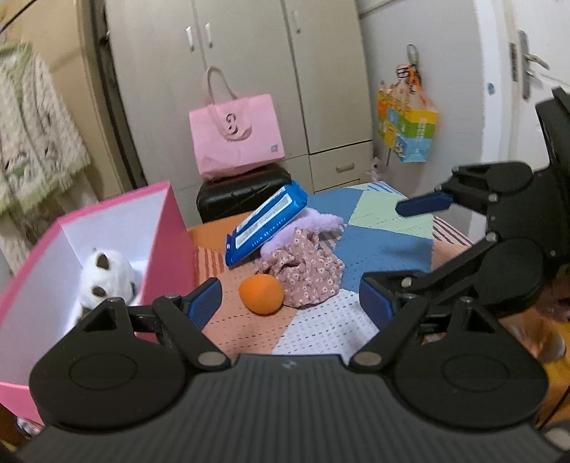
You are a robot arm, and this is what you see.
The distance from the camera to point (x=331, y=303) is 26.1 centimetres.
Point (x=86, y=190) lies at a distance from point (x=331, y=303) of about 120.7 centimetres.
From the camera's viewpoint, the farther of point (x=86, y=190) and point (x=466, y=317) is point (x=86, y=190).
The camera sees point (x=497, y=147) at a depth of 59.9 centimetres.
The scene depth at point (x=375, y=164) is 121.4 centimetres.
From where the picture was taken, point (x=246, y=113) is about 91.3 centimetres away.
The distance between the lens and point (x=451, y=22) is 50.9 centimetres.
